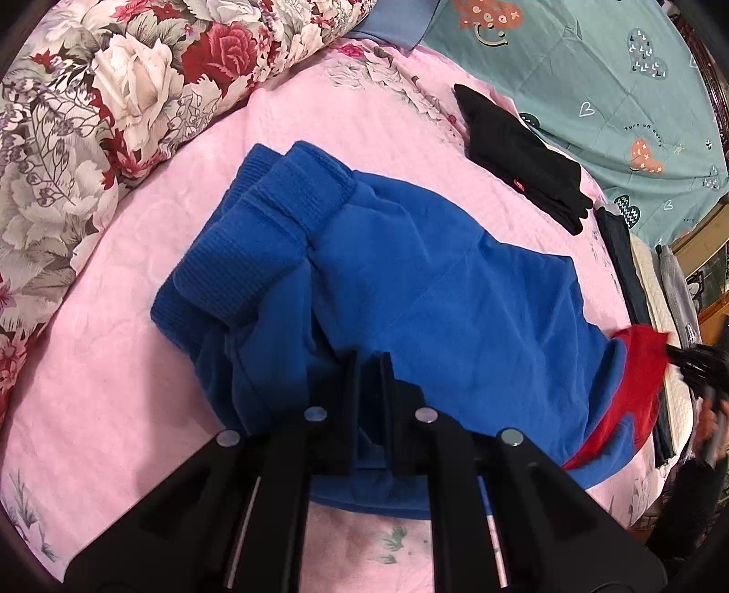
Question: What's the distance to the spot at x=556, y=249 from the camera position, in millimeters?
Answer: 296 mm.

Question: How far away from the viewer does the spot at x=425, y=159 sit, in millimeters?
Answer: 245 mm.

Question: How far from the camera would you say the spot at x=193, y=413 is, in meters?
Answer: 0.086 m.

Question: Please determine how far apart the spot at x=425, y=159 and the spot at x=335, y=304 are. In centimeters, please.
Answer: 20.4 cm.

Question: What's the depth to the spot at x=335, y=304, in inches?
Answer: 4.1 in.

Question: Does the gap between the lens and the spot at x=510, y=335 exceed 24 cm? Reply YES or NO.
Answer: NO.

